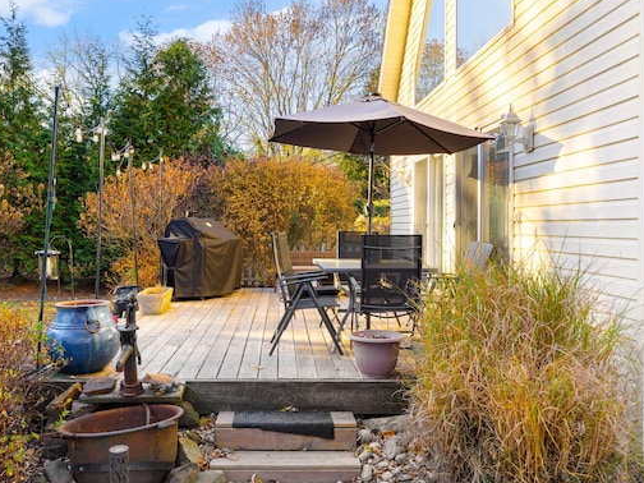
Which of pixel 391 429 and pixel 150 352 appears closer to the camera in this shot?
pixel 391 429

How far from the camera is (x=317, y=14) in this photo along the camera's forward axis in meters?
16.8

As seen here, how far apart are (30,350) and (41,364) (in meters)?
0.18

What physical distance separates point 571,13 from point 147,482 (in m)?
4.00

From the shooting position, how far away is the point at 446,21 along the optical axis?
706cm

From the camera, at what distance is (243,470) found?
312 cm

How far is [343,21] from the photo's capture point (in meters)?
16.9

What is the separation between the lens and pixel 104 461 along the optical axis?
286cm

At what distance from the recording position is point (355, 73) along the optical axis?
55.2ft

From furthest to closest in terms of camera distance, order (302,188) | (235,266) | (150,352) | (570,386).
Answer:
(302,188) → (235,266) → (150,352) → (570,386)

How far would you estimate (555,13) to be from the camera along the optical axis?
4250mm

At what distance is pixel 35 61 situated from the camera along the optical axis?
42.9 ft

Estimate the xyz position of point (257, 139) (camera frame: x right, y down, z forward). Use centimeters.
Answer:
(-195, -307, 1704)

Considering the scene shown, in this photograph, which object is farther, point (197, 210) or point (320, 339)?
point (197, 210)

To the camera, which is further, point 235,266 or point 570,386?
point 235,266

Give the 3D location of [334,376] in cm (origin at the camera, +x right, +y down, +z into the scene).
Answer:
(8, 89, 375)

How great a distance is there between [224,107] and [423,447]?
1526 centimetres

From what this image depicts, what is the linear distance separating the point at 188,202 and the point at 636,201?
7.44 m

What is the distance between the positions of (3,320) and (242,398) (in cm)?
149

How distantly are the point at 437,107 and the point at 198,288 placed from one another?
4007 millimetres

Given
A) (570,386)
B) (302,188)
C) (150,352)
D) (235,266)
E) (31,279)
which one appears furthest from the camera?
(31,279)

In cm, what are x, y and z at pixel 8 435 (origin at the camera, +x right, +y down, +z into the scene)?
(-164, 101, 289)

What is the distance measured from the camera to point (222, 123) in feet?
55.9
